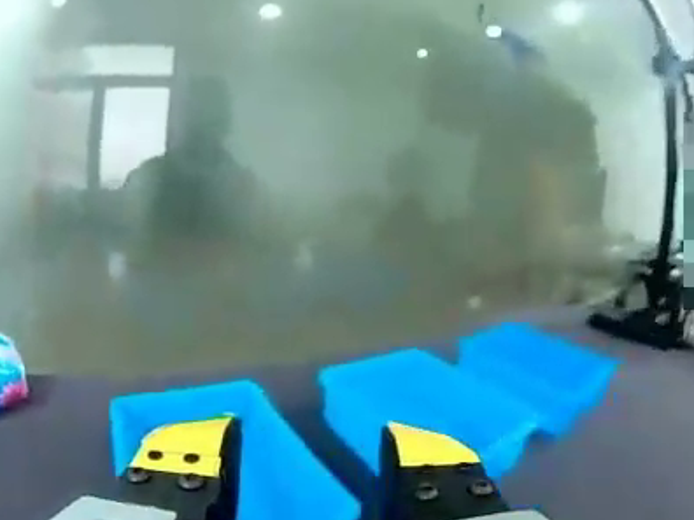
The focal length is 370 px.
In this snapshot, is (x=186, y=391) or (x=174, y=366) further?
(x=174, y=366)

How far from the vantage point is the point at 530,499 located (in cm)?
21.7

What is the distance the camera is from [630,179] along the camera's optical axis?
3.195 ft

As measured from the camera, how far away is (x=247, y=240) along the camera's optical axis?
40.8cm

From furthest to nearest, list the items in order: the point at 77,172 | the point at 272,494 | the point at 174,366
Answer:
1. the point at 174,366
2. the point at 77,172
3. the point at 272,494

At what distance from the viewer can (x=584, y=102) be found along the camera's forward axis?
736 millimetres

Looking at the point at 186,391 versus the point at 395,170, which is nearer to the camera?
the point at 186,391

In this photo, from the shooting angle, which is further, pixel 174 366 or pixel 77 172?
pixel 174 366

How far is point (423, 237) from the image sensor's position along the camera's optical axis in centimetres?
53.6

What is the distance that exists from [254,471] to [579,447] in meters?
0.29

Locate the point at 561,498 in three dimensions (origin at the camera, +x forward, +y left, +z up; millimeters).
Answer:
(213, -175, -185)

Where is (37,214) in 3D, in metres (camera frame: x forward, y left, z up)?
(0.282, 0.314, 0.050)

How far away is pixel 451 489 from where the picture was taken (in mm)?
70

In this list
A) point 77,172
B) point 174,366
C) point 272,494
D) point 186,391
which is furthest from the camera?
point 174,366

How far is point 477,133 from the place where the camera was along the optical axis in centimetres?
55.5

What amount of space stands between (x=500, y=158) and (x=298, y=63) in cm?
38.4

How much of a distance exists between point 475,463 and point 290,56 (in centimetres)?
42.9

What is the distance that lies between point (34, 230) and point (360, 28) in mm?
455

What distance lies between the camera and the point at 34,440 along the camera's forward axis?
8.19 inches

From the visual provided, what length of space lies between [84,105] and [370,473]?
1.421 ft

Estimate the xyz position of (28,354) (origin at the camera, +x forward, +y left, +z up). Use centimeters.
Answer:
(29.5, 35.5, -10.6)

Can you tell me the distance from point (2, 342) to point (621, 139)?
4.730ft

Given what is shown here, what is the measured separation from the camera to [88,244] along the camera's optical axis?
1.043 ft
